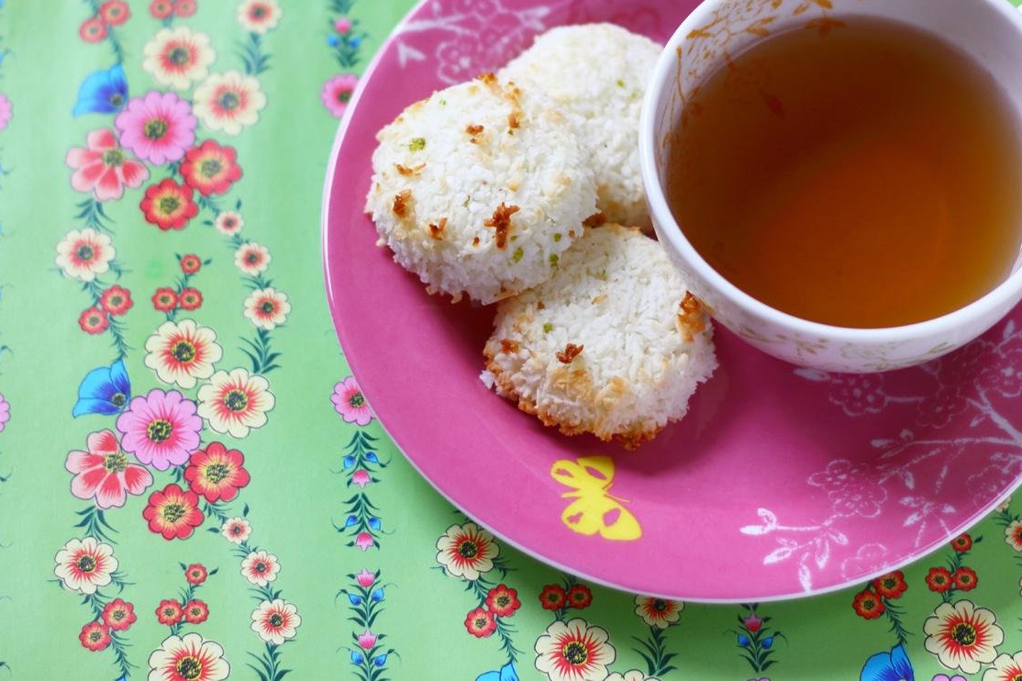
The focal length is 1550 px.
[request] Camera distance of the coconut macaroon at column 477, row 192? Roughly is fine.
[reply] 359 mm
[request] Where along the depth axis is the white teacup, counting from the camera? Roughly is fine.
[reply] 365 mm
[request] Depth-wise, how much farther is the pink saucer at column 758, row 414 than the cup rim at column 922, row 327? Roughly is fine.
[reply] 52 mm
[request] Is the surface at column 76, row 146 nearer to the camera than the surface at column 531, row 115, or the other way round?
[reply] the surface at column 531, row 115
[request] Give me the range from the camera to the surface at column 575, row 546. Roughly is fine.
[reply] 353 mm
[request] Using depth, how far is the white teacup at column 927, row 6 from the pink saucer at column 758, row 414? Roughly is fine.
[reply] 105 mm
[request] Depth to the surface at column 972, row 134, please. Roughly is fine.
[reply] 376 mm
